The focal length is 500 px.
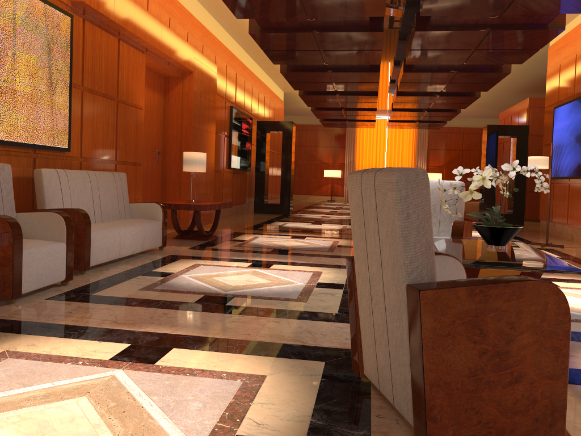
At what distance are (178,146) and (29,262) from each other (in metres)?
5.42

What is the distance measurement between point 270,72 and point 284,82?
5.13 ft

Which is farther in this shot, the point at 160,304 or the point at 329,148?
the point at 329,148

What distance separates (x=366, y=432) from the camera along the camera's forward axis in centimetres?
183

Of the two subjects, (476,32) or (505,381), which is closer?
(505,381)

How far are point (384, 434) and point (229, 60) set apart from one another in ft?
34.6

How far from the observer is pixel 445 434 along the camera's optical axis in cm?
163

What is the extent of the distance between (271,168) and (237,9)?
9.71 meters

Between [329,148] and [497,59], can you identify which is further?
[329,148]

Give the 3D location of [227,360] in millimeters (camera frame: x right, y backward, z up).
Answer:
(-314, -2497, -808)

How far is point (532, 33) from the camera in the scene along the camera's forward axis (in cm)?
767

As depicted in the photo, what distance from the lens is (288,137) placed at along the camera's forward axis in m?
13.4

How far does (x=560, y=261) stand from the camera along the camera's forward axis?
9.52ft

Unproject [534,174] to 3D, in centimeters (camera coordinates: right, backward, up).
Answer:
(172, -354, 17)

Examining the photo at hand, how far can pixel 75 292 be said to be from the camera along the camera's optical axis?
151 inches

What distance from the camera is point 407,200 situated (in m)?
1.67

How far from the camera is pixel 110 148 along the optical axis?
6327 millimetres

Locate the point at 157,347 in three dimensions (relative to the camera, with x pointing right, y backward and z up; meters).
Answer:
(-0.70, -2.65, -0.79)

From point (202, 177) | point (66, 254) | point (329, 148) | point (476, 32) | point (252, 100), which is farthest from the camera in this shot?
point (329, 148)

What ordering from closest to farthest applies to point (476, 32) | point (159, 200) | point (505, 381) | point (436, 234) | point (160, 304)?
point (505, 381)
point (160, 304)
point (436, 234)
point (476, 32)
point (159, 200)

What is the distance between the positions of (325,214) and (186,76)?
653cm

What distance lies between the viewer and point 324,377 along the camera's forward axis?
7.65ft

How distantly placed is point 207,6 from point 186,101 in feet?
7.09
